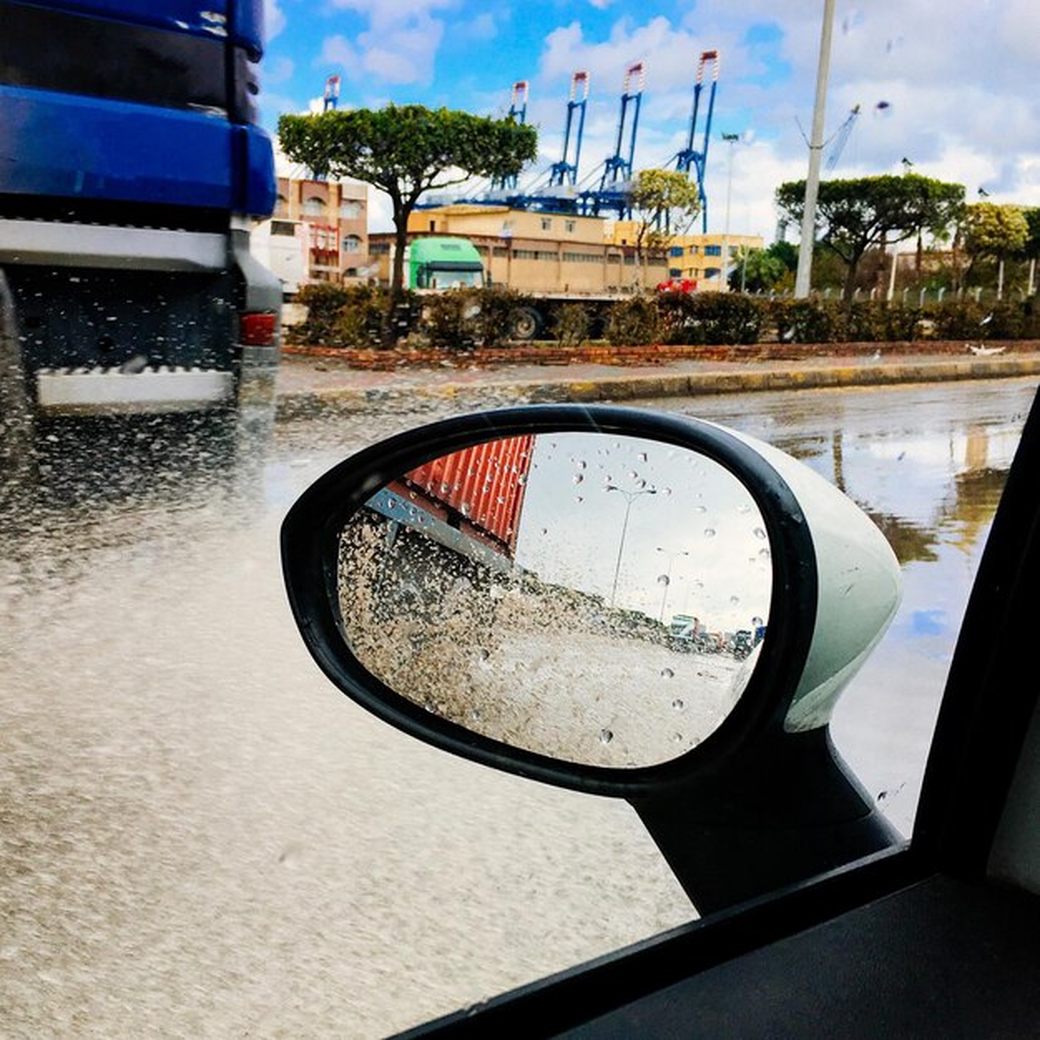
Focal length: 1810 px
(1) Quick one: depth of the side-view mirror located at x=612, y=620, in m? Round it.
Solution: 0.67 m.
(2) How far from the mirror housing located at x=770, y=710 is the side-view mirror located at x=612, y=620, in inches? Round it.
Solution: 3 in.
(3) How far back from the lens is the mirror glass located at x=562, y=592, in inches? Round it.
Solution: 27 in.
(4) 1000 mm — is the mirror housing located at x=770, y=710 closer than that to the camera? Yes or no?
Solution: Yes.
